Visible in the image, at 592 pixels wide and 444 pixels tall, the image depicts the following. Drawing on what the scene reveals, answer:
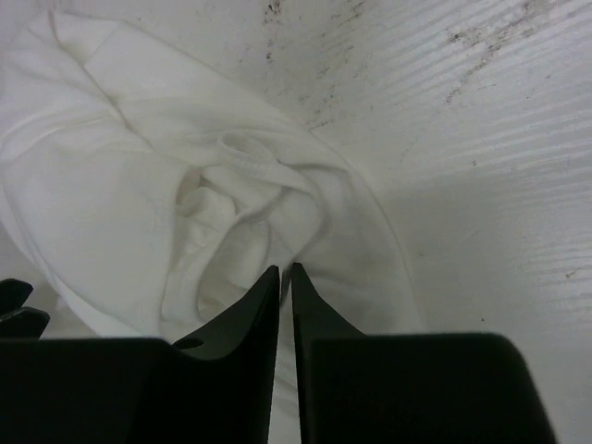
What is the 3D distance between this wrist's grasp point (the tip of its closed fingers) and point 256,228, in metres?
0.022

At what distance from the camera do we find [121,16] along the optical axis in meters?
0.166

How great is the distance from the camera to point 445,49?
0.119m

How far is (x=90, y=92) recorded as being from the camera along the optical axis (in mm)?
158

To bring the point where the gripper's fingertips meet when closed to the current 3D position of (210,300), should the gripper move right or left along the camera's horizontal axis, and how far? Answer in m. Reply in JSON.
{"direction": "left", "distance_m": 0.033}

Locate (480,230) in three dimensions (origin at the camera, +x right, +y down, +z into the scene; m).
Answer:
(0.064, 0.002, 0.127)

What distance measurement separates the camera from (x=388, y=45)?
4.94 inches

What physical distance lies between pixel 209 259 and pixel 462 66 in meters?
0.117

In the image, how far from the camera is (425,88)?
12.4cm

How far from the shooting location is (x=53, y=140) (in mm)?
155

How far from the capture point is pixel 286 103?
14.5cm

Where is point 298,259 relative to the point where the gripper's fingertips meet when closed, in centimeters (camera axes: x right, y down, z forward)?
(0.5, -0.5, 0.2)

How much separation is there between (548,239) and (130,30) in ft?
0.619

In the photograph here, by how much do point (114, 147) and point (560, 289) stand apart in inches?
7.02

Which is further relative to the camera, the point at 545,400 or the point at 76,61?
the point at 76,61

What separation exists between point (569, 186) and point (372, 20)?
3.35 inches

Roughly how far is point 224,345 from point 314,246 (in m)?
0.082

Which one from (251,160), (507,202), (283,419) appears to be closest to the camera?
(507,202)

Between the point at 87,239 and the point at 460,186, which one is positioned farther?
the point at 87,239

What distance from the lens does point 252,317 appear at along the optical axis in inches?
3.57

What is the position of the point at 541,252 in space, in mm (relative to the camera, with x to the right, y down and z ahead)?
(82, 9, 122)

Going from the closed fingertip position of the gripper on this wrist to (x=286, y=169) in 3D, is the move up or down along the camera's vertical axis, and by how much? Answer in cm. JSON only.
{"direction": "up", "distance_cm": 4.1}

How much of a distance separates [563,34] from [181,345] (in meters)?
0.134

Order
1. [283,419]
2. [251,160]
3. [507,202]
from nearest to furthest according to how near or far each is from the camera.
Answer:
1. [507,202]
2. [251,160]
3. [283,419]

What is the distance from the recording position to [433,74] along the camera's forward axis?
0.400 ft

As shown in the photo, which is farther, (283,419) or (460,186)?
(283,419)

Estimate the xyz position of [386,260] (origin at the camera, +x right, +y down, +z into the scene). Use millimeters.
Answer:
(34, 14, 142)
